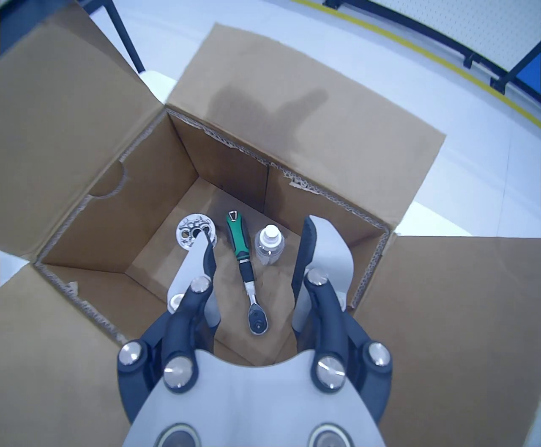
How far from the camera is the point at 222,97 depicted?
0.792 ft

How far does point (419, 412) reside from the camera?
11.4 cm

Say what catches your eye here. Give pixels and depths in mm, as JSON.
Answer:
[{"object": "green handle", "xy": [246, 271], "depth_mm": 329}, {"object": "white cap", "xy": [268, 245], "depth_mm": 244}]

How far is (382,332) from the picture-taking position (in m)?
0.16

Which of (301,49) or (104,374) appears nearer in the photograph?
(104,374)

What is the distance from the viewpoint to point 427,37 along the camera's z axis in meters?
1.48

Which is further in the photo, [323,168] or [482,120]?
[482,120]

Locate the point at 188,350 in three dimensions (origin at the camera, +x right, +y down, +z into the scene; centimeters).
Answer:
(-2.3, 4.1, 6.2)

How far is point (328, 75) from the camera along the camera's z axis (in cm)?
22.7

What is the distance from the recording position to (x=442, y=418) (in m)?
0.10

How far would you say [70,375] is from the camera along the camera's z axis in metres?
0.15

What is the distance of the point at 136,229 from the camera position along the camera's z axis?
316 mm

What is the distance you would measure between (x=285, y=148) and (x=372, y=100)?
0.11m

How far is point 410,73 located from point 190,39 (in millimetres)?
1645

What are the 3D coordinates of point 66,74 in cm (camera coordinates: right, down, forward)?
(-18.7, -13.6, 17.7)

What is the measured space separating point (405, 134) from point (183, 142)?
0.29 meters

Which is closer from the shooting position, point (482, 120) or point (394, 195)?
point (394, 195)

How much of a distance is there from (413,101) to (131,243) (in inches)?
71.90
